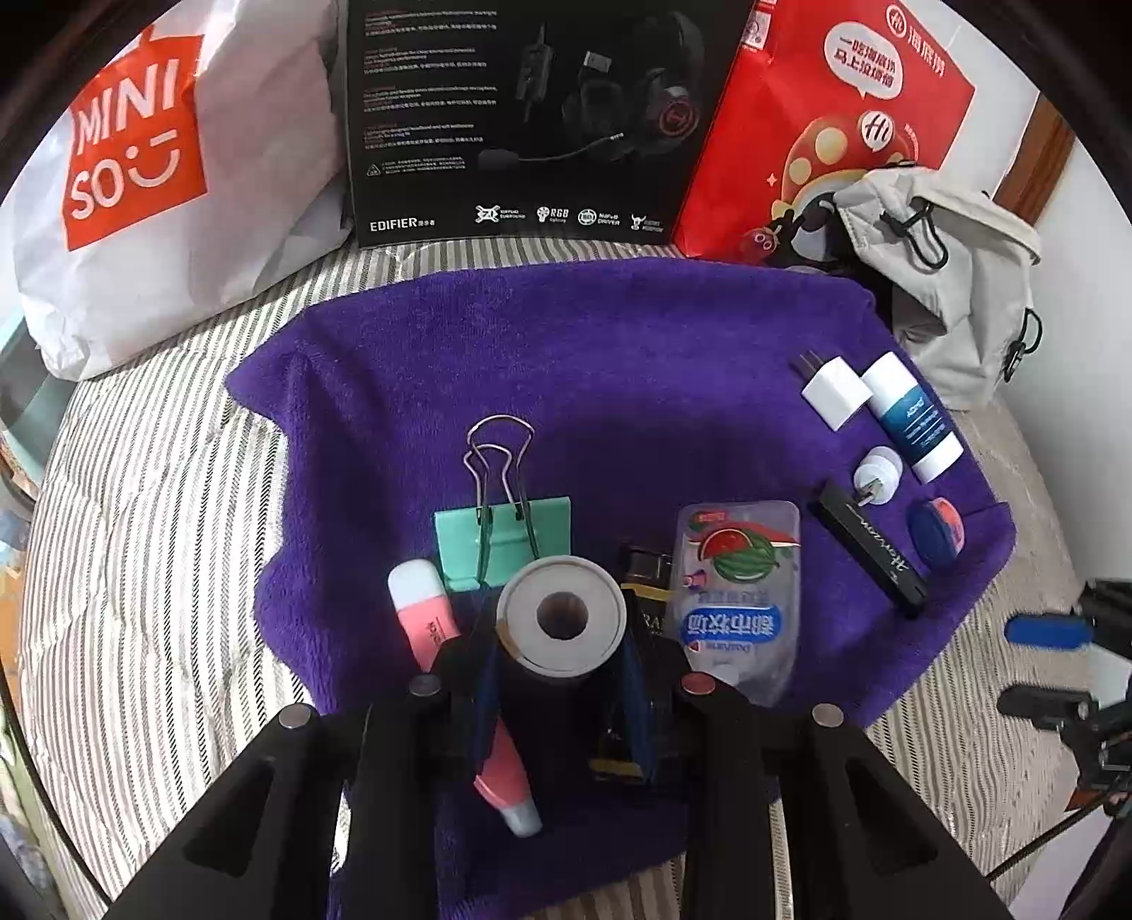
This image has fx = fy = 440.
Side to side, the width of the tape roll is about 30 mm.
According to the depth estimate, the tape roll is 107 mm from the camera.
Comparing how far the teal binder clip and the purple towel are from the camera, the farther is the purple towel.
